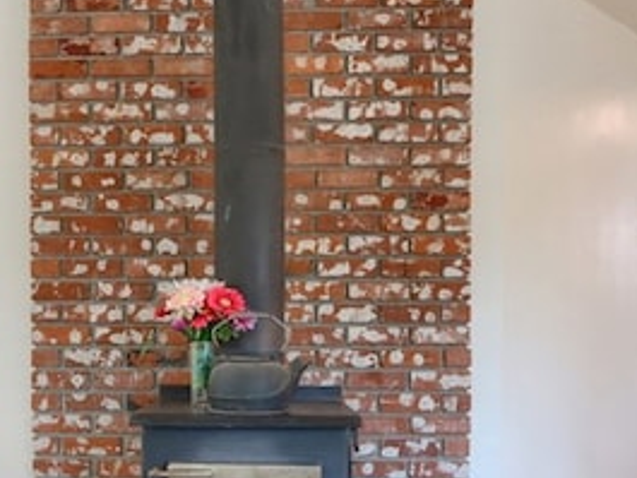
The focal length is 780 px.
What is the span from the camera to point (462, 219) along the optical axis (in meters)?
2.81

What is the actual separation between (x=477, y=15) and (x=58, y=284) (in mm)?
1745

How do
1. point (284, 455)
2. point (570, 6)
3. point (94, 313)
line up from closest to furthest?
point (284, 455)
point (94, 313)
point (570, 6)

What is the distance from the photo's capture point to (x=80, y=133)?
2739mm

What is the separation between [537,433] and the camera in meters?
2.95

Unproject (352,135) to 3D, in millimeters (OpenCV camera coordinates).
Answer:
(104, -347, 2801)

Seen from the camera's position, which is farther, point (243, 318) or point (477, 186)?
point (477, 186)

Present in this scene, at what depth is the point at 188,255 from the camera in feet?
8.93

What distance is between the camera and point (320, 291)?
8.95 ft

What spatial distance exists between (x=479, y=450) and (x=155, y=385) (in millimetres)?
1166

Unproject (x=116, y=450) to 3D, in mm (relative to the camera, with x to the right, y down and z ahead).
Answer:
(-716, 747, 2612)

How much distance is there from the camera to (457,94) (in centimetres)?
285

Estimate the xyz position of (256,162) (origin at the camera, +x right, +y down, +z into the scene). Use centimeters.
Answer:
(-18, -20, 214)

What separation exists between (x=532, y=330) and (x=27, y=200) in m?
1.90

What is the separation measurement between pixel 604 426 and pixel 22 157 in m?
2.59

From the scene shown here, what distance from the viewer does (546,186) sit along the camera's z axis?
3099 mm

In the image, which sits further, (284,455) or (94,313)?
(94,313)

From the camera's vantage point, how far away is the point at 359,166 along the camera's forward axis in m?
2.79

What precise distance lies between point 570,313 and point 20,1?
2390 mm

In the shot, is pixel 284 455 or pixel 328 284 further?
pixel 328 284

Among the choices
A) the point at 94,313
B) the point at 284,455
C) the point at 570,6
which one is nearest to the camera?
the point at 284,455

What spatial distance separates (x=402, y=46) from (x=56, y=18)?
47.9 inches

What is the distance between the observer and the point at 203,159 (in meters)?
2.76
